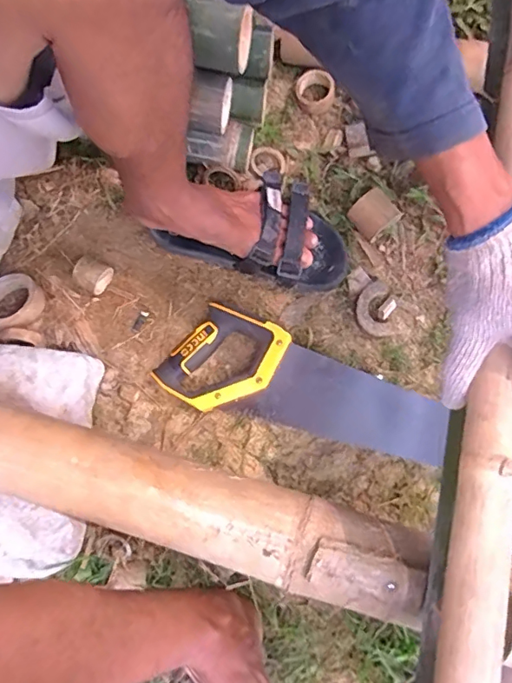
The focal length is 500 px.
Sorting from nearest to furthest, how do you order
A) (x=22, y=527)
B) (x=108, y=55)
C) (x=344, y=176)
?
1. (x=108, y=55)
2. (x=22, y=527)
3. (x=344, y=176)

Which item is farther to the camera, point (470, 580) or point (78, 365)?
point (78, 365)

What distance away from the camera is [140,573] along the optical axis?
0.605m

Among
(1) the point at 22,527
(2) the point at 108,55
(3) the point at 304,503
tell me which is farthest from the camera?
(1) the point at 22,527

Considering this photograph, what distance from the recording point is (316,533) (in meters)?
0.463

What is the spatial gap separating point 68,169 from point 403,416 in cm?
57.5

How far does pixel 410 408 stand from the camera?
0.583 metres

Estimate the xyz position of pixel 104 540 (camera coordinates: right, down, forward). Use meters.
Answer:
(-0.185, 0.242, 0.613)

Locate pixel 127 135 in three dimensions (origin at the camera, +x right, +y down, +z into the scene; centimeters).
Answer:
(-9.8, -15.6, 38.2)

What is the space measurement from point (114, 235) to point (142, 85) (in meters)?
0.412

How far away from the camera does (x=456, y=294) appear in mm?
374

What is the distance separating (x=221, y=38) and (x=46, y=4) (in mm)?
343

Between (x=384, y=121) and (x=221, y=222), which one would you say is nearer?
(x=384, y=121)

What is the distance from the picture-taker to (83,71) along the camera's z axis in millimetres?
303

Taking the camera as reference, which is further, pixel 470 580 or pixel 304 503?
pixel 304 503

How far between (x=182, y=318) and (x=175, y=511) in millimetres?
297

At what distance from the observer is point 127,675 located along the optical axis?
16.14 inches

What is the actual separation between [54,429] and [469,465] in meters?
0.393

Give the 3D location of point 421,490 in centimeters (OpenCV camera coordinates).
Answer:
(19.4, 17.5, 58.8)

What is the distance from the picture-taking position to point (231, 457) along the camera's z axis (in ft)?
2.018

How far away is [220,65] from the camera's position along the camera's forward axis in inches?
22.01

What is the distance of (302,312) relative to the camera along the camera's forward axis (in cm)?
67.6

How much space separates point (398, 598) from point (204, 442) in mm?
296
